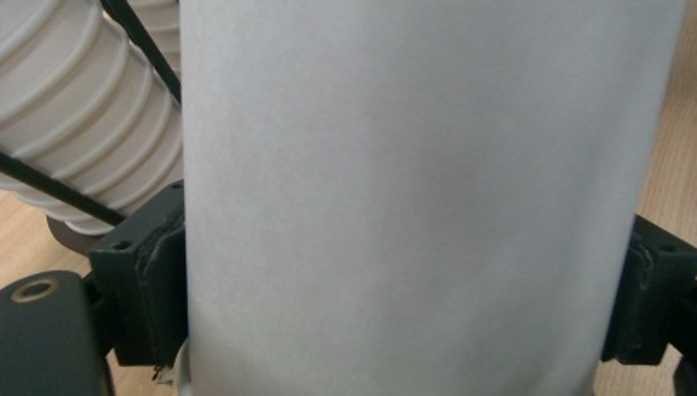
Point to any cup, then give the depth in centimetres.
417,191, 5 centimeters
